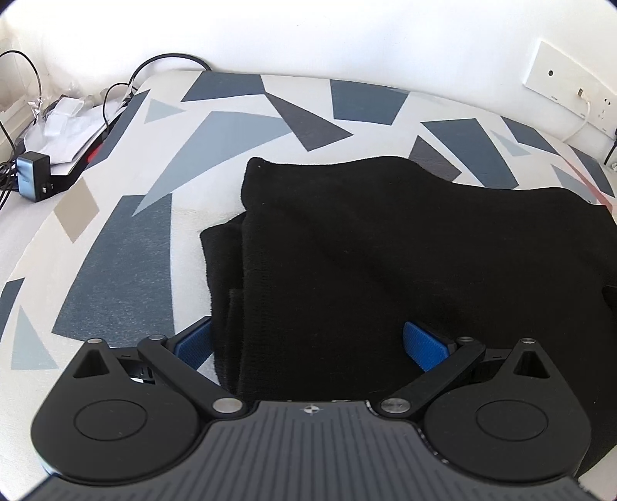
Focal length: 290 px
**Question:** Less than 7 cm between the lens and the black garment at (386, 262)?
**Answer:** no

**Question:** When you look at this photo, can you tell me which of the two, the surface at (378, 153) or the surface at (343, 32), is positioned farther away from the camera that took it?
**Answer:** the surface at (343, 32)

**Question:** Say which is nearer to the lens: the patterned cover at (116, 270) or the surface at (176, 166).
**Answer:** the patterned cover at (116, 270)

**Question:** Is the surface at (187, 62) farther from the camera than the surface at (441, 352)?
**Answer:** yes

